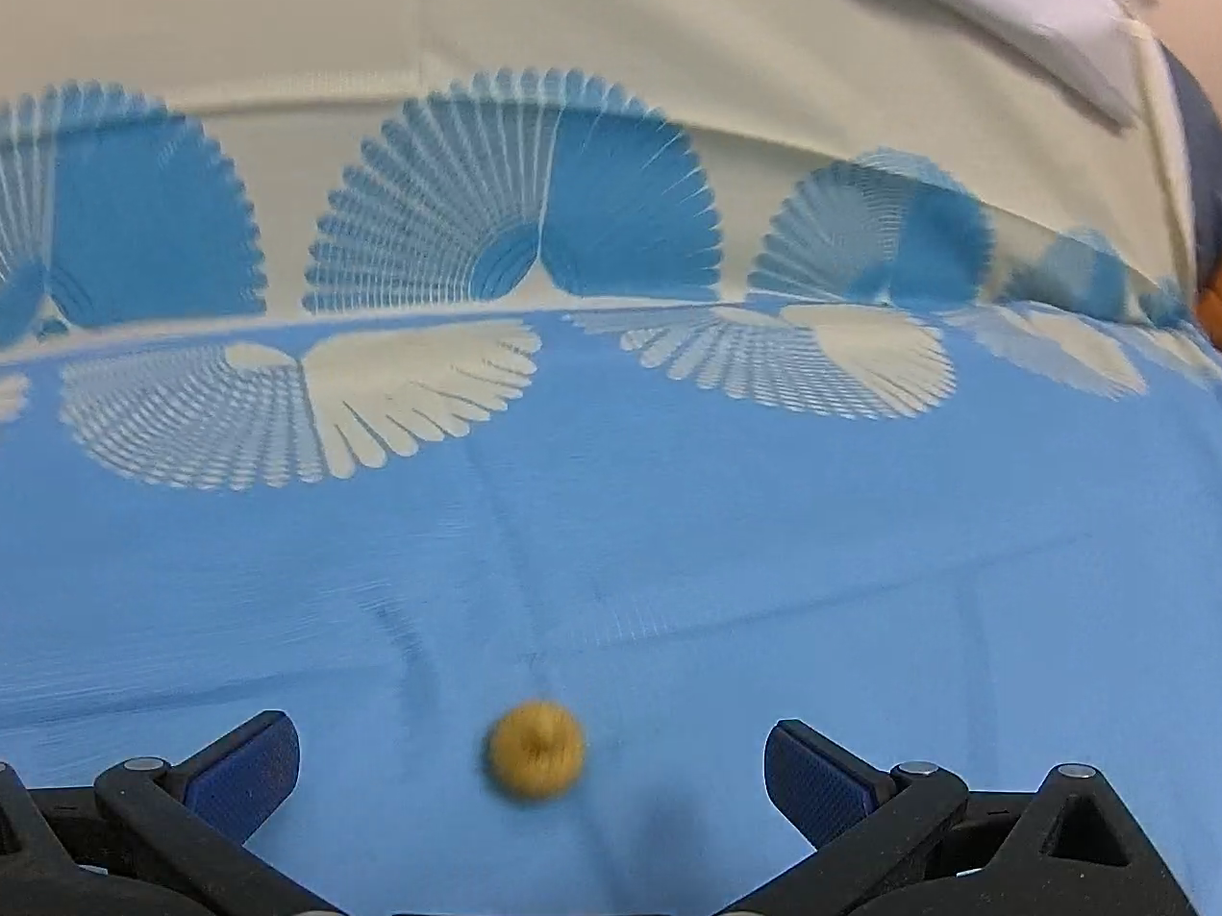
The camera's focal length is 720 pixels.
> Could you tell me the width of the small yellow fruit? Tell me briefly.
Around 2.7 cm, I'd say.
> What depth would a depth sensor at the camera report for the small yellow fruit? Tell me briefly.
Roughly 17.8 cm.
